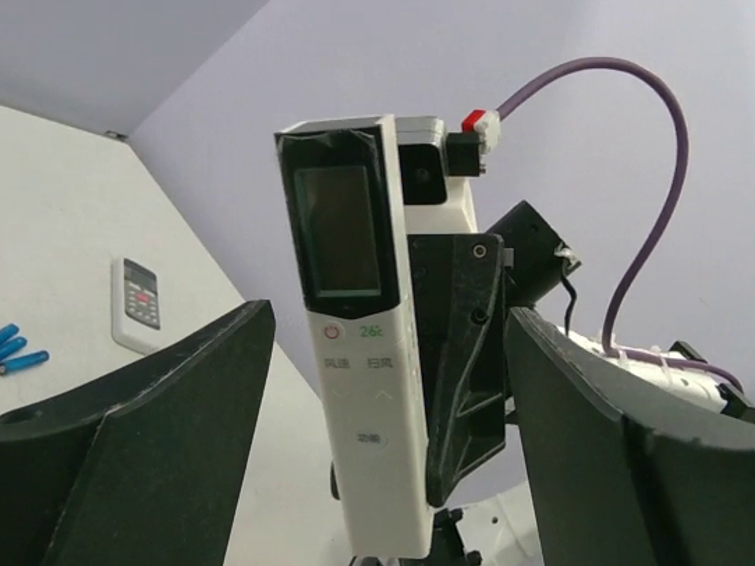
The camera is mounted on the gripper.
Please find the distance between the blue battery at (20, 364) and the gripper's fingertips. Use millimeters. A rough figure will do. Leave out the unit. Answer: 419
